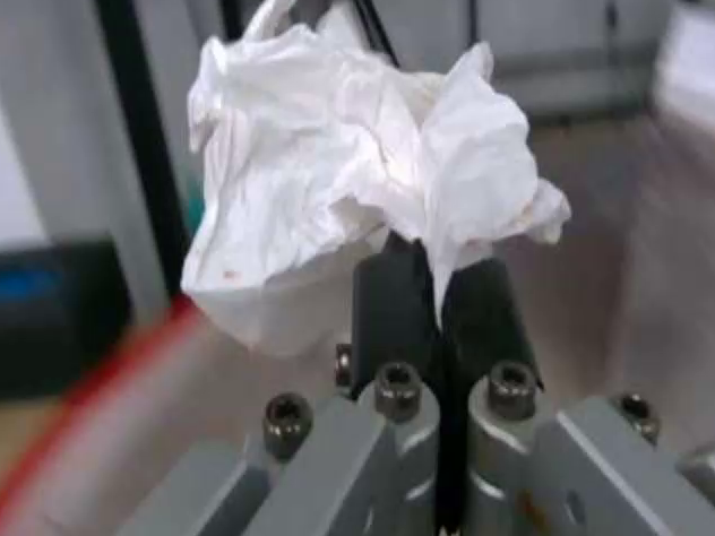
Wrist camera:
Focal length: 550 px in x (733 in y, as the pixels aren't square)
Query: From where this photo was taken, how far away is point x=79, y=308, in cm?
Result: 62.1 cm.
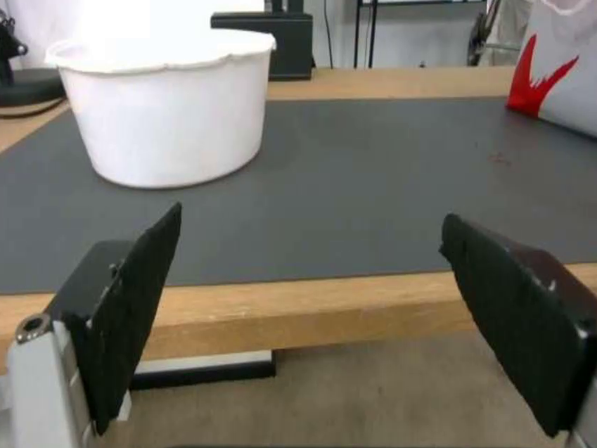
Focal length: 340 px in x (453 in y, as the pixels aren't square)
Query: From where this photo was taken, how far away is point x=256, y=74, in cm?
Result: 32.9 cm.
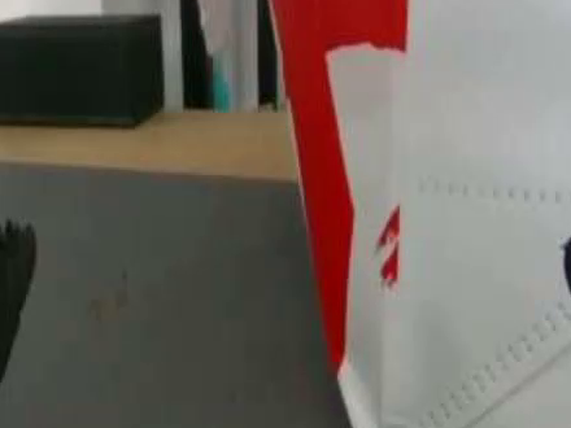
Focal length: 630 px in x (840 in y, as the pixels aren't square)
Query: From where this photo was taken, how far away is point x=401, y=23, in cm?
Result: 22.8 cm.
